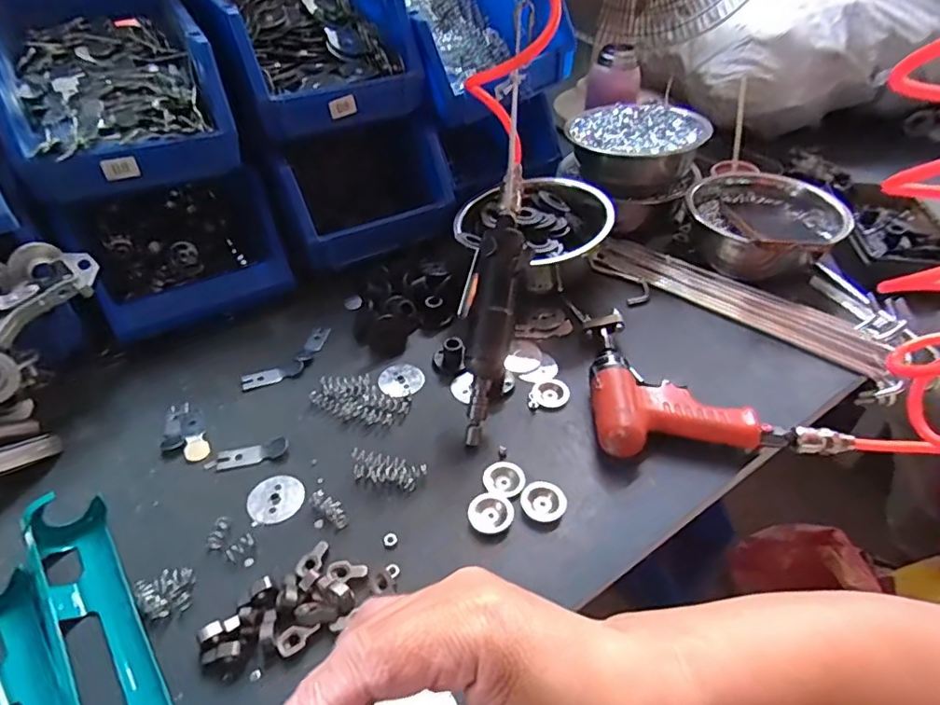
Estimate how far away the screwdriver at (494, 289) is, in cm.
52.6
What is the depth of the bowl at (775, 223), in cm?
71.2
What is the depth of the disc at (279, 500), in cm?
48.1
